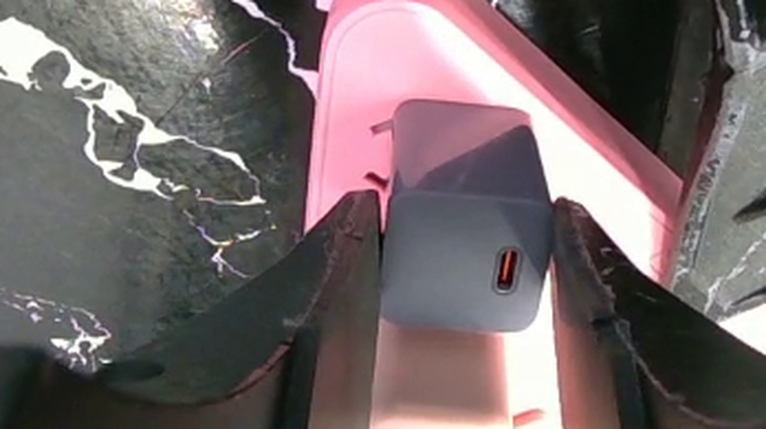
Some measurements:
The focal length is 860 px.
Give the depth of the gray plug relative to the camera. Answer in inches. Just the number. 5.4
